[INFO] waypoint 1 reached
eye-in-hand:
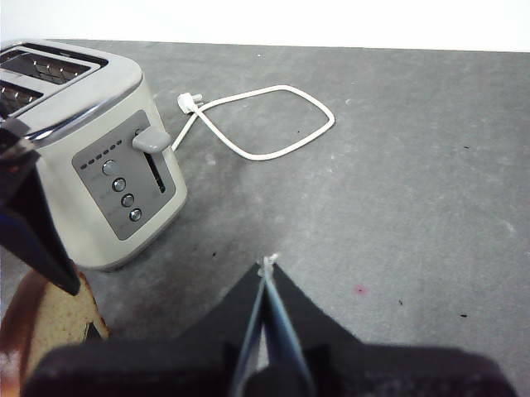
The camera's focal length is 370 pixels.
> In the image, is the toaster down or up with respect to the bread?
up
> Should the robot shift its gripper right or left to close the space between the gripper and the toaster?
left
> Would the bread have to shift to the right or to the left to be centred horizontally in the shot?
right
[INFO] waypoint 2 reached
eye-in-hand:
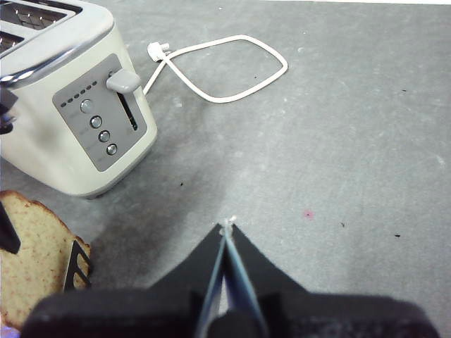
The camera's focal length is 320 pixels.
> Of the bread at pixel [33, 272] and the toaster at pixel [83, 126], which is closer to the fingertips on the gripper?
bread
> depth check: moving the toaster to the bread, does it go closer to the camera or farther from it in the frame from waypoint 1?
closer
